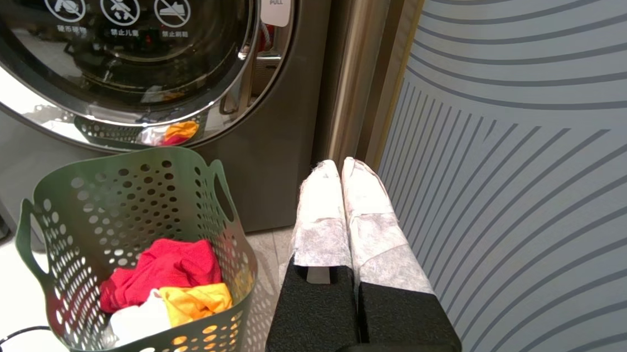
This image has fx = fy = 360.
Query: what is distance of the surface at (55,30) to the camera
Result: 541 mm.
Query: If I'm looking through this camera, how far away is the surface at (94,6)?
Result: 532 mm.
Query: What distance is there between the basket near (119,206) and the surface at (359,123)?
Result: 520 mm.
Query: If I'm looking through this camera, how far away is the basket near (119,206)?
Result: 708 mm.
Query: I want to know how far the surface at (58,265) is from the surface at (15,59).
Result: 328 mm.
